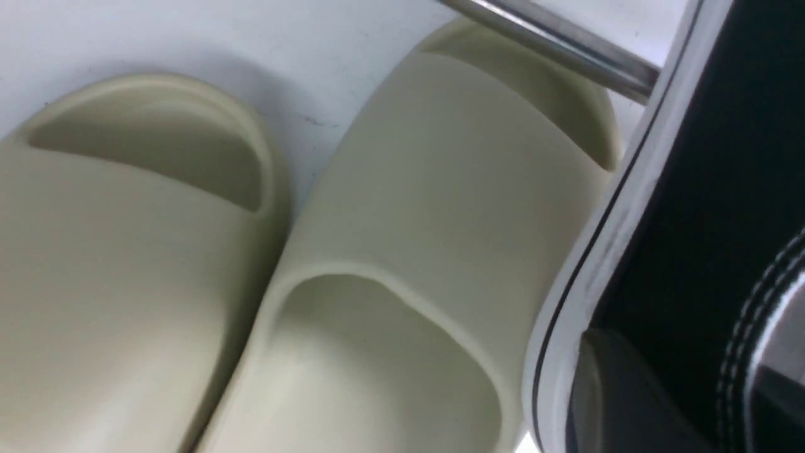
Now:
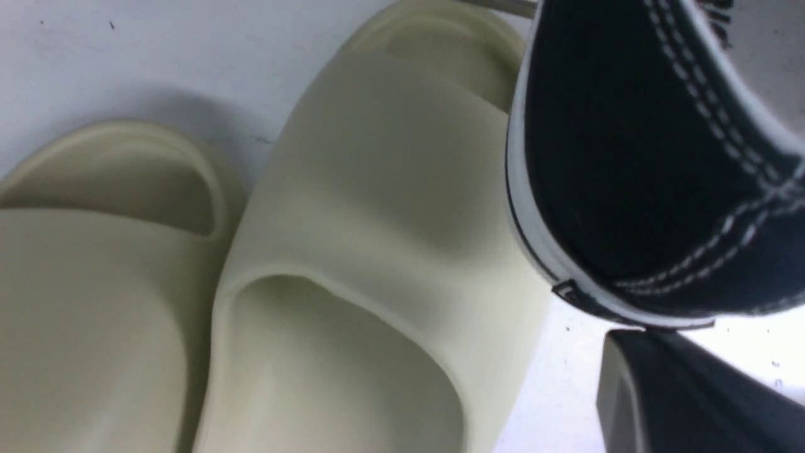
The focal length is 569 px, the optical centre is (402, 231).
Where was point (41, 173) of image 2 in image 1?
[82, 115]
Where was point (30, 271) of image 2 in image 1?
[71, 221]
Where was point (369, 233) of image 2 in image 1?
[448, 248]
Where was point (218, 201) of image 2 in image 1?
[265, 179]
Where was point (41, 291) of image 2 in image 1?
[81, 245]
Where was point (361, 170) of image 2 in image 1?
[447, 181]
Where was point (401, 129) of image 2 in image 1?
[488, 146]
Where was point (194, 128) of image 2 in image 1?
[243, 96]
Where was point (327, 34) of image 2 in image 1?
[397, 27]
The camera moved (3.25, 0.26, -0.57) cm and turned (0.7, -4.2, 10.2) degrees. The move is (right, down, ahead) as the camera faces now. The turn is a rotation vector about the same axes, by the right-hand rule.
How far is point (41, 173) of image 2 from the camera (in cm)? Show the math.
Same point in image 1: (82, 115)
Lens distortion: small
With the camera's turn undone = (82, 115) rotated by (-0.7, 4.2, -10.2) degrees = (121, 179)
Shift in x = 121 − 41 = 80 px
Pixels from centre = 121 − 402 = -281 px
Depth = (focal length × move right − pixels from centre × move ahead) / shift = (569 × 3.25 − (-281) × (-0.57)) / 80 = (1849.25 − 160.17) / 80 = 1689.08 / 80 = 21.1 cm
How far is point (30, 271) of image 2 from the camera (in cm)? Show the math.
Same point in image 1: (71, 221)
Lens distortion: small
With the camera's turn undone = (71, 221) rotated by (-0.7, 4.2, -10.2) degrees = (128, 281)
Shift in x = 128 − 30 = 98 px
Pixels from centre = 128 − 402 = -274 px
Depth = (focal length × move right − pixels from centre × move ahead) / shift = (569 × 3.25 − (-274) × (-0.57)) / 98 = (1849.25 − 156.18) / 98 = 1693.07 / 98 = 17.3 cm
